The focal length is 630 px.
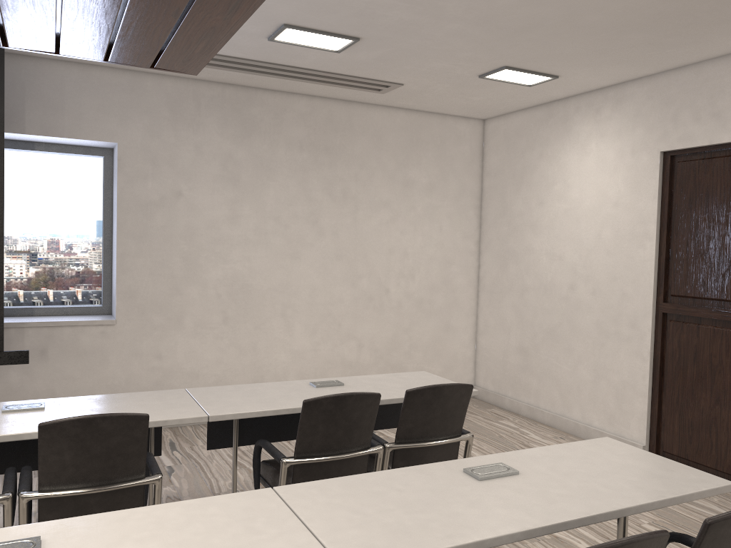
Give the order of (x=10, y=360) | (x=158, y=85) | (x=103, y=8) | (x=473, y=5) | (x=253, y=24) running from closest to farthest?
1. (x=103, y=8)
2. (x=473, y=5)
3. (x=253, y=24)
4. (x=10, y=360)
5. (x=158, y=85)

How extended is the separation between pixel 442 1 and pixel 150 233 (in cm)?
302

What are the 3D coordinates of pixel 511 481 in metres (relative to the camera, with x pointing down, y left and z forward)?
(0.71, -0.50, 2.18)

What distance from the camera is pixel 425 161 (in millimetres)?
6341

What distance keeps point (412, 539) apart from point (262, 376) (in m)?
4.12

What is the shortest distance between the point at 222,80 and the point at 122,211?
137 centimetres

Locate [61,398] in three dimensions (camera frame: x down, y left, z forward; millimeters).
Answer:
(612, 1500, 3118)

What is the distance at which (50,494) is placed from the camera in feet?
7.59

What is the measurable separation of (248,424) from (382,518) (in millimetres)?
1844

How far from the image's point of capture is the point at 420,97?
5714mm

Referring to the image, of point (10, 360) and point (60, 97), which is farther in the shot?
point (60, 97)

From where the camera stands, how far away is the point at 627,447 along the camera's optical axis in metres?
2.60

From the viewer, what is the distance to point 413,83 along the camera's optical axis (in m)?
5.23

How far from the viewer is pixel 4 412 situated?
2.84 meters

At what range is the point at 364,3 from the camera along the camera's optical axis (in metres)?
3.54

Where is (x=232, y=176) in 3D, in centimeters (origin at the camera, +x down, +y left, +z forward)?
(-85, 115, 548)

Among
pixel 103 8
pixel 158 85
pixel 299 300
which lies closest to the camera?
pixel 103 8

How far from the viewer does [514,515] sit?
74.7 inches

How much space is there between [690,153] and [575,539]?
2817 mm

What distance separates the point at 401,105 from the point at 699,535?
16.6 ft

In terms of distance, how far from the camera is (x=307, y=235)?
5.82 metres

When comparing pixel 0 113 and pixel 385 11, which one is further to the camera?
pixel 0 113

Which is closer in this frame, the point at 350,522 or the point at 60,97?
the point at 350,522
